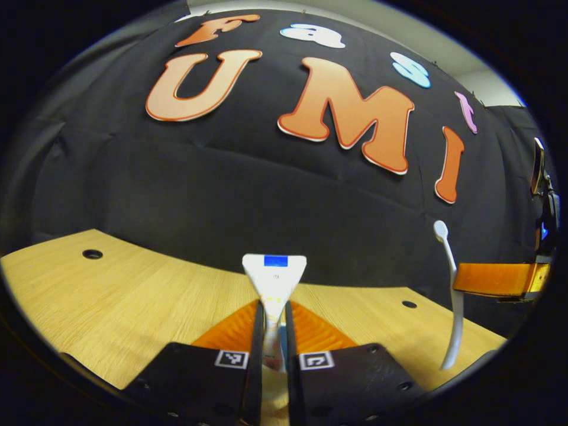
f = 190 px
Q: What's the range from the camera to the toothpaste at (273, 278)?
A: 13.8 centimeters
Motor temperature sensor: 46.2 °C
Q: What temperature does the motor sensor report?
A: 46.2 °C
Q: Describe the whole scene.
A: A gripper with orange fingers holds a white item that looks like a tube with a blue patch, above a light wooden table. On the right, another orange gripper finger is next to what looks like a white toothbrush. Behind them, a black cloth backdrop has large decorative letters on it spelling "Fast UMI".
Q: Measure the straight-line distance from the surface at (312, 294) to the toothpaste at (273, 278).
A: 41.8 centimeters
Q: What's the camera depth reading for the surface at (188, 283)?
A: 38.4 centimeters
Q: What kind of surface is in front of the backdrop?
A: A light wooden tabletop
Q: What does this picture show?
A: It shows a wide-angle view of a gripper holding a white tube-like item, with a thin white brush-like item to the right and big colourful letters on a dark backdrop.
